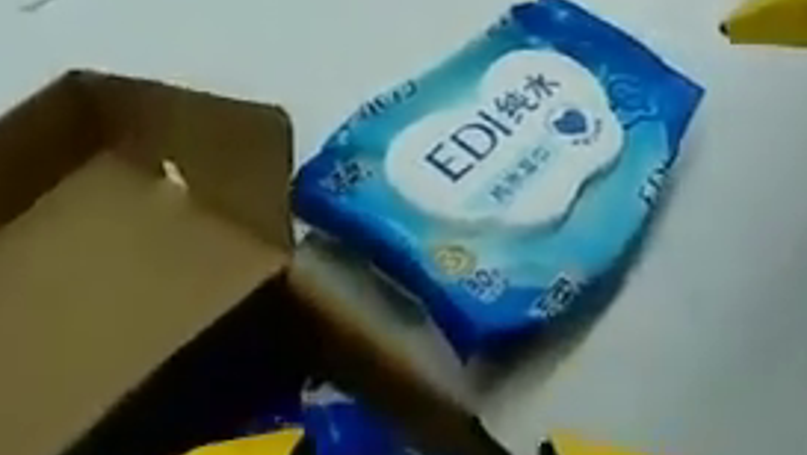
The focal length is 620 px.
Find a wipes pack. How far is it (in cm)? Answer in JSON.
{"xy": [501, 178], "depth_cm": 24.1}
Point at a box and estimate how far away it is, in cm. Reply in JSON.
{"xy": [81, 299], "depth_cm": 16.8}
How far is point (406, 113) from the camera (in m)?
0.259
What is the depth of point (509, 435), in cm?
22.0
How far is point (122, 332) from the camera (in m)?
0.149
